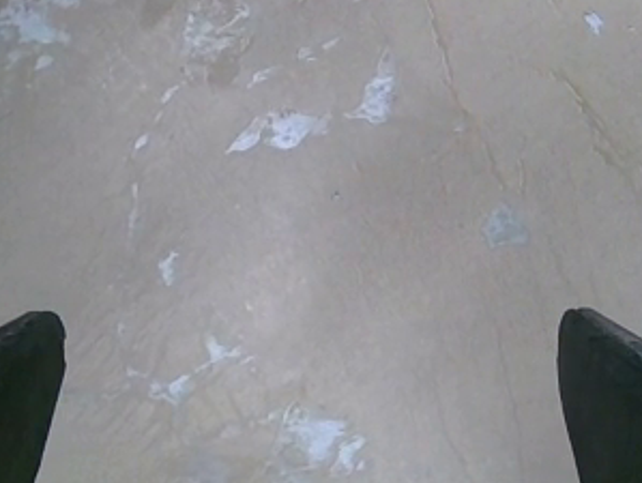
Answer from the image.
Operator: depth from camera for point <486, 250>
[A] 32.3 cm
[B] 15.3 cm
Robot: [A] 32.3 cm
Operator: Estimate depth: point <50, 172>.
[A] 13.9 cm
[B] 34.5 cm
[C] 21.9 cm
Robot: [B] 34.5 cm
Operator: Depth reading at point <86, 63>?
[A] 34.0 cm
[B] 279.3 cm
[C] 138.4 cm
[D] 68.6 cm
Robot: [A] 34.0 cm
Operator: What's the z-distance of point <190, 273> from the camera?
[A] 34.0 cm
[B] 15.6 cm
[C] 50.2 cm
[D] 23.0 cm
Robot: [A] 34.0 cm
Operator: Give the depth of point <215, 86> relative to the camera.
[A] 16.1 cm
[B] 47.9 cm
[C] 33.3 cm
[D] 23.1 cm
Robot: [C] 33.3 cm
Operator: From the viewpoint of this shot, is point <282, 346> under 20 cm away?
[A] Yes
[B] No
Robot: [B] No
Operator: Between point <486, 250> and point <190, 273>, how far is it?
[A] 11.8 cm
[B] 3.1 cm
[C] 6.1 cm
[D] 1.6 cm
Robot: [A] 11.8 cm
